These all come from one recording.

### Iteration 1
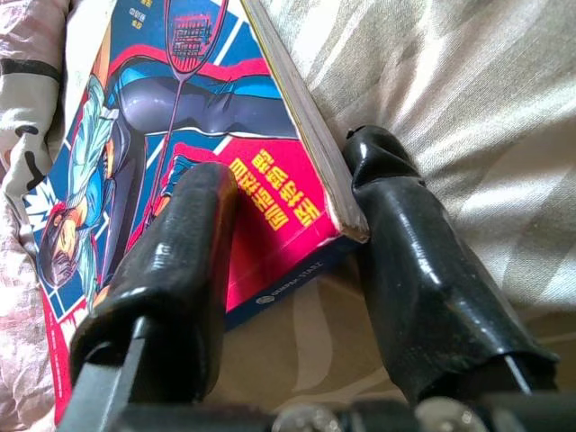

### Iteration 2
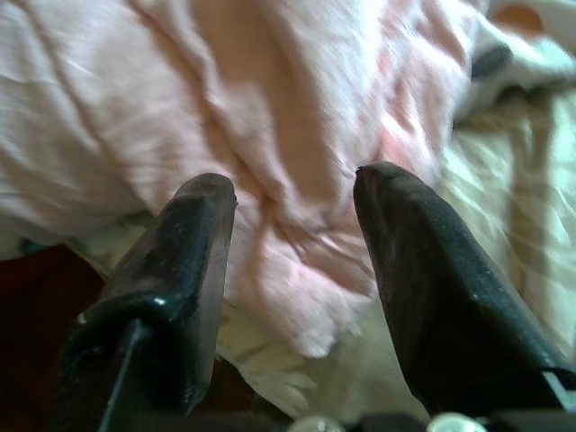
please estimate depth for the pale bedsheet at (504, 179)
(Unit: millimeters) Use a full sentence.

The distance from the camera to the pale bedsheet at (504, 179) comes out to 196 mm.

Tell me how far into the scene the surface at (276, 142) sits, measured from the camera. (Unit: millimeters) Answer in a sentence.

In this image, the depth of the surface at (276, 142) is roughly 149 mm.

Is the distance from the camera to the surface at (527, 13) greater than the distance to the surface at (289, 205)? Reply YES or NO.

YES

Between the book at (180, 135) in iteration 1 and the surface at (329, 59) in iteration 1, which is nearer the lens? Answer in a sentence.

Looking at the surface at (329, 59) in iteration 1 and the book at (180, 135) in iteration 1, what sits nearer the lens is the surface at (329, 59) in iteration 1.

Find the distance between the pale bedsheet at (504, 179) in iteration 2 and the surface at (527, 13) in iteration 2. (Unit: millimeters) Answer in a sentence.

A string stretched from the pale bedsheet at (504, 179) in iteration 2 to the surface at (527, 13) in iteration 2 would measure 97 mm.

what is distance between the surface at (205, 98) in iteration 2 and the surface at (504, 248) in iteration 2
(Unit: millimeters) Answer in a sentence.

From the surface at (205, 98) in iteration 2 to the surface at (504, 248) in iteration 2 it is 166 mm.

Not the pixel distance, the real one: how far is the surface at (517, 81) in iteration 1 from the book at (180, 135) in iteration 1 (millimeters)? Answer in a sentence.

The 3D distance between the surface at (517, 81) in iteration 1 and the book at (180, 135) in iteration 1 comes to 106 mm.

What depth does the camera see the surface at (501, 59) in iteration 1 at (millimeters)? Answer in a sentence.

Looking through the camera, the surface at (501, 59) in iteration 1 is about 77 mm away.

